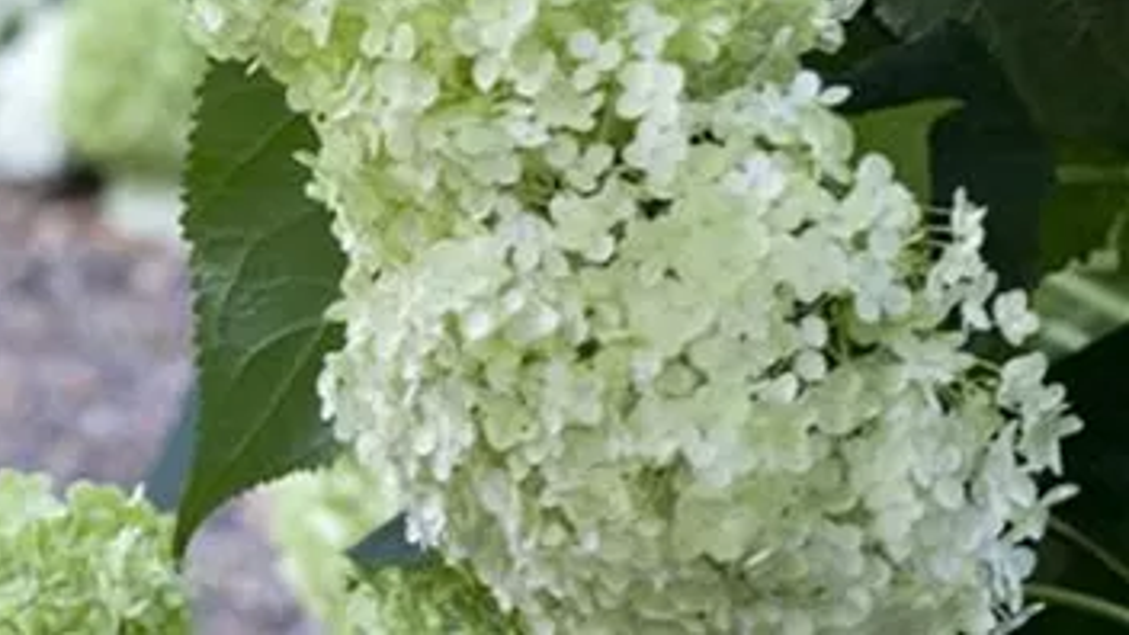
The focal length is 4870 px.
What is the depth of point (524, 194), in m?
1.128
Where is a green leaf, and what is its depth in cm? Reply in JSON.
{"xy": [254, 290], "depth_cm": 121.8}
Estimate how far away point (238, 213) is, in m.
1.216
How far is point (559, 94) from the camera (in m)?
1.121
